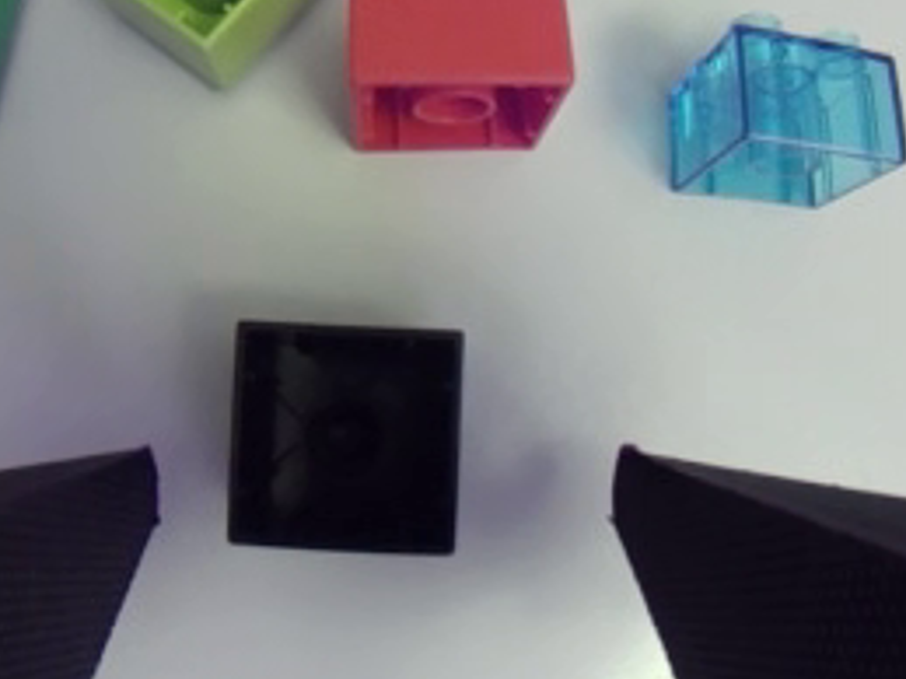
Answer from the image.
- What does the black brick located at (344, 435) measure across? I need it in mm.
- Somewhere near 31 mm.
